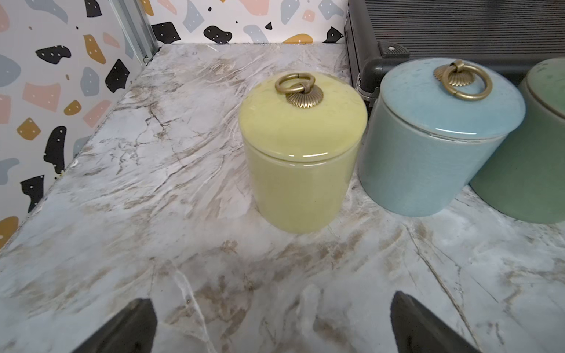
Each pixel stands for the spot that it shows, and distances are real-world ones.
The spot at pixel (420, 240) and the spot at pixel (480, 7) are 27.6 centimeters apart.
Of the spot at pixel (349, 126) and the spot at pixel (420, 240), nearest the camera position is the spot at pixel (349, 126).
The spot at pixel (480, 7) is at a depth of 28.8 centimeters.
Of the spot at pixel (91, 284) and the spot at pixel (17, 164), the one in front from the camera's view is the spot at pixel (91, 284).
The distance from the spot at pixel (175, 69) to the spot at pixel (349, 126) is 32.7 centimeters.
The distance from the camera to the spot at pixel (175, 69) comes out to 36.5 centimeters.
